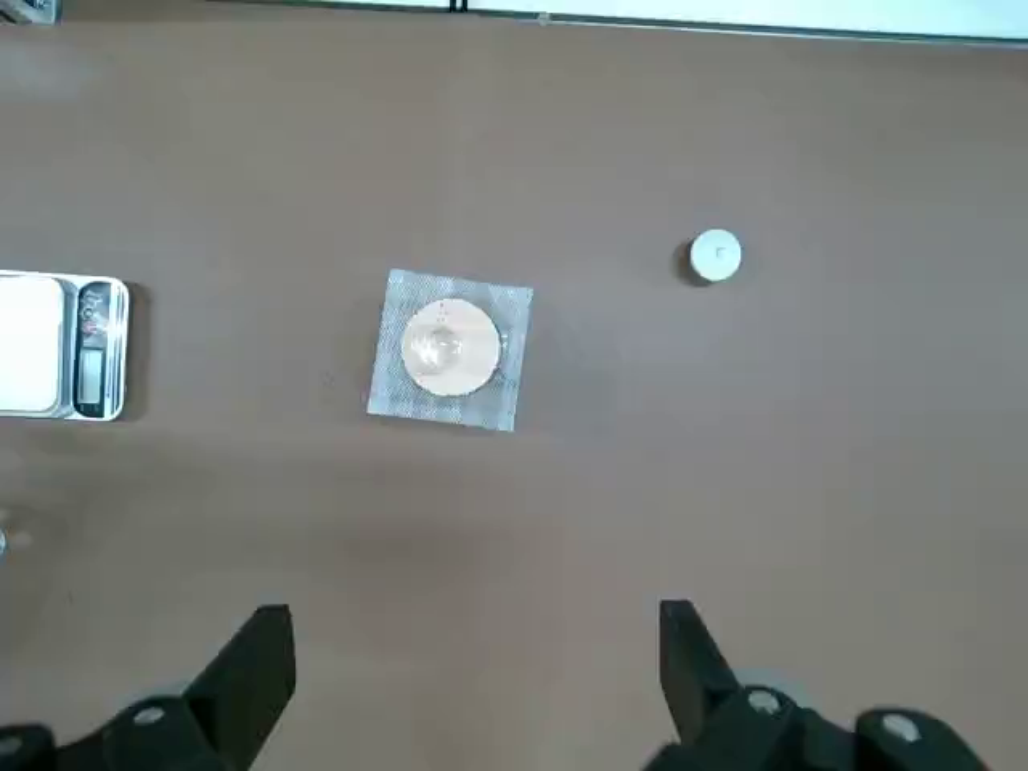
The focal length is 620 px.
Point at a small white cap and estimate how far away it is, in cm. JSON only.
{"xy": [715, 252], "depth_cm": 63.4}
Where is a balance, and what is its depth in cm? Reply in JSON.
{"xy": [66, 322], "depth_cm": 62.8}
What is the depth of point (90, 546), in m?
0.660
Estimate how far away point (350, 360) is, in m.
0.662
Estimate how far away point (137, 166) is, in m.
0.656
